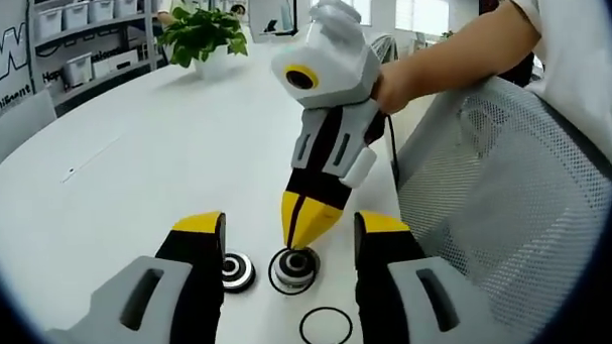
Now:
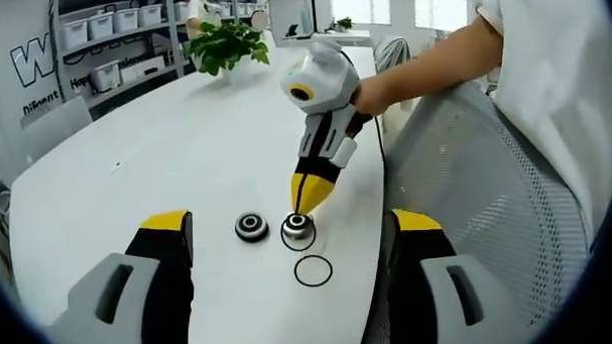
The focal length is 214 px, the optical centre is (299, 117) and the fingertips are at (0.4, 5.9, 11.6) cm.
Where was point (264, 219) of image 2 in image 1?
[249, 261]
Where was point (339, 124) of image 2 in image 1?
[354, 127]
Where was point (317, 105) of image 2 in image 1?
[323, 96]
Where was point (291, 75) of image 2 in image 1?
[290, 51]
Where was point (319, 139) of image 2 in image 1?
[322, 146]
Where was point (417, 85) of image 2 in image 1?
[443, 76]
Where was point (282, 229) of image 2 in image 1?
[276, 275]
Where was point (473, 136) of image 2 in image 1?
[509, 138]
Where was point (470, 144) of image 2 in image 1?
[505, 148]
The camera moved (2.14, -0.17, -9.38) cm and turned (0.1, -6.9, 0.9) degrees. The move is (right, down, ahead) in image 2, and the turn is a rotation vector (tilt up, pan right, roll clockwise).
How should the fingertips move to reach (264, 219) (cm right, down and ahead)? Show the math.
Match in image 1: (249, 261)
Lens distortion: too large to triangulate
Depth ≈ 25.9 cm
Right of the camera ≈ -4.6 cm
Down from the camera ≈ 13.6 cm
From the fingertips = (right, down, depth) - fingertips = (-4.6, 13.6, 25.9) - (0.4, 5.9, 11.6) = (-5.0, 7.7, 14.3) cm
Between the fingers? no
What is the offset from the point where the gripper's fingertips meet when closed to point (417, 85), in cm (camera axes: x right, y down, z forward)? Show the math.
Match in image 1: (443, 76)
Lens distortion: too large to triangulate
Depth ≈ 27.4 cm
Right of the camera ≈ 17.2 cm
Down from the camera ≈ -4.7 cm
From the fingertips = (right, down, depth) - fingertips = (17.2, -4.7, 27.4) - (0.4, 5.9, 11.6) = (16.8, -10.6, 15.8) cm
Between the fingers? no
